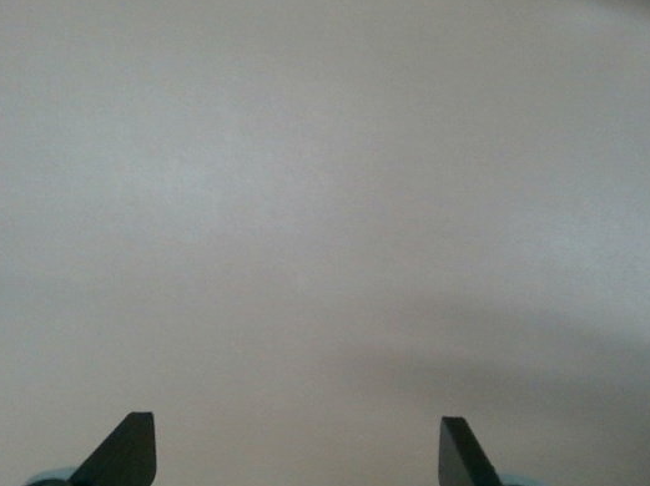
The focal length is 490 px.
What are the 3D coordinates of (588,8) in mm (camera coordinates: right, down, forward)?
(322, -287, 595)

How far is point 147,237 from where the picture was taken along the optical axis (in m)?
0.608

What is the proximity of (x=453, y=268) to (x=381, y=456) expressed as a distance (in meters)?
0.253

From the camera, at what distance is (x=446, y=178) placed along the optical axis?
598mm

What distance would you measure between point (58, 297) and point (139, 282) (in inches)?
4.21

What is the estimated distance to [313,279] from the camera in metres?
0.601

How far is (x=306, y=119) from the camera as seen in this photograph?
60.4 cm

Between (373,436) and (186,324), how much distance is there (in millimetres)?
274

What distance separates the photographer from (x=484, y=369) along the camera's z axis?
593mm

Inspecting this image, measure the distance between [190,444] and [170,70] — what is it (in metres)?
0.472

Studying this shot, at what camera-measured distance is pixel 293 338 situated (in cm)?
60.1

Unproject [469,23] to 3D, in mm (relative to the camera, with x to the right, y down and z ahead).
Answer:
(178, -270, 599)

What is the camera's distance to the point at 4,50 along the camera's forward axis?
2.020 feet

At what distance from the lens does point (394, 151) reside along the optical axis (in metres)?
0.600

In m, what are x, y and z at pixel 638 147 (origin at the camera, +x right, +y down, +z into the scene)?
(0.385, -0.117, 0.591)

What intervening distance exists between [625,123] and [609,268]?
0.179 m

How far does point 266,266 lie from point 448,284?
0.745ft

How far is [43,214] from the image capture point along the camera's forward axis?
613 millimetres
